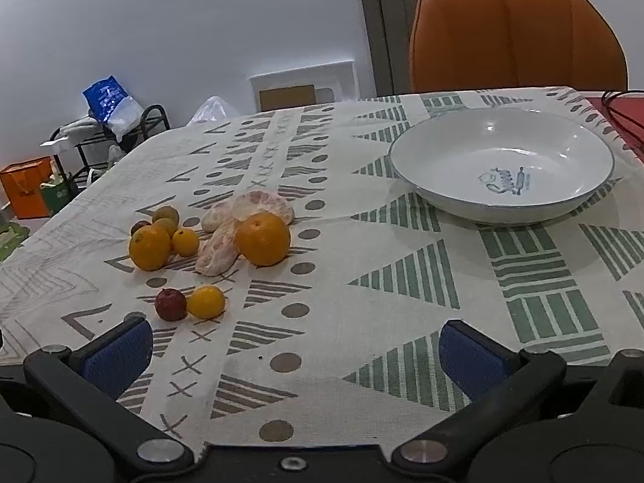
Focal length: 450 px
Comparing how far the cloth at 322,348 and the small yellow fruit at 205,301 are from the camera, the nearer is the cloth.
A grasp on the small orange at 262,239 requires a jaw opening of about 4.1 cm.
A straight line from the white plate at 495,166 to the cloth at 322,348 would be 26.0 cm long.
